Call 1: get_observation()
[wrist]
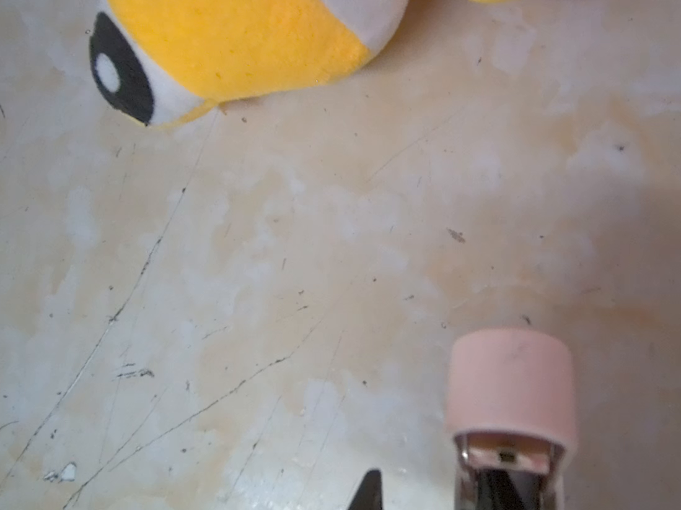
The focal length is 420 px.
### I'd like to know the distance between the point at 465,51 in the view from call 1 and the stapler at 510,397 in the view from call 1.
~4.7 in

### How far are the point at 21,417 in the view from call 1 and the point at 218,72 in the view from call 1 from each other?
~6.3 in

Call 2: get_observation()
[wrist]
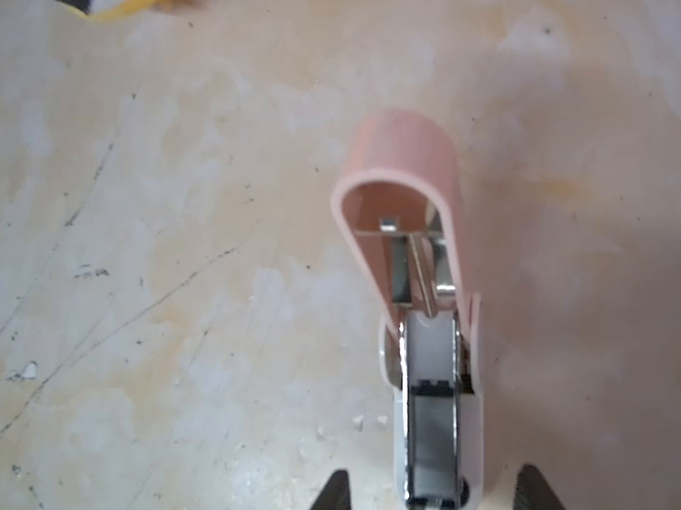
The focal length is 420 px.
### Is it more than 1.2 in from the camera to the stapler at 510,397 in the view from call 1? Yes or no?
yes

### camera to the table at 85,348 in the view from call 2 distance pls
~7.3 in

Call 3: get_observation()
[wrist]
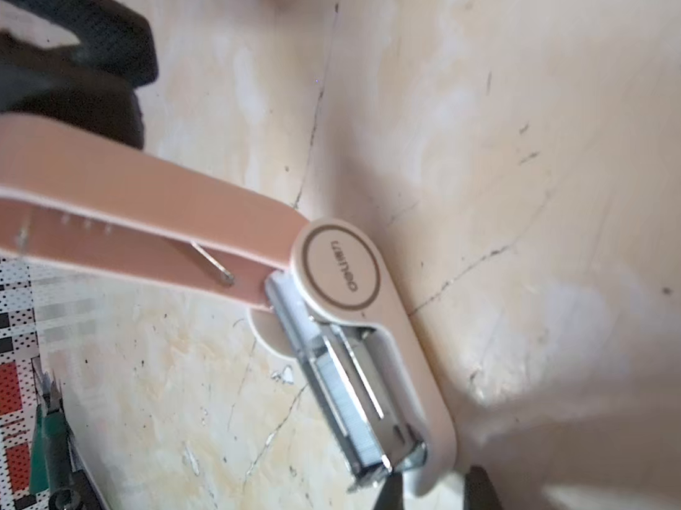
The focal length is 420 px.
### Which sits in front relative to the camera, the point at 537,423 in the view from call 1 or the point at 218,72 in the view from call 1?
the point at 537,423 in the view from call 1

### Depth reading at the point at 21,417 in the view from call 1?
~7.8 in

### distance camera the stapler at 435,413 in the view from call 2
~4.3 in

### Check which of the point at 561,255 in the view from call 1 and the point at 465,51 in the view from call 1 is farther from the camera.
the point at 465,51 in the view from call 1

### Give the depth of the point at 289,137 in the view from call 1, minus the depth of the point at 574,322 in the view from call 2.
1.9 in

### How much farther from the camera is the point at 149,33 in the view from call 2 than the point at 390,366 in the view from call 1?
2.0 in

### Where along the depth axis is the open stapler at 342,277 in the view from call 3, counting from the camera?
~3.8 in

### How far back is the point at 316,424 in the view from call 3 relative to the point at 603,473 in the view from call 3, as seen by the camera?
~2.9 in

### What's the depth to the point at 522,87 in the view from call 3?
~2.8 in

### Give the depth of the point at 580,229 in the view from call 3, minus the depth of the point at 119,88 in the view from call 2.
-4.9 in

